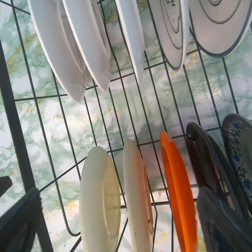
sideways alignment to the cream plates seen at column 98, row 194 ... left 2 cm
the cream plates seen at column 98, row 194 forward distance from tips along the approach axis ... 7 cm
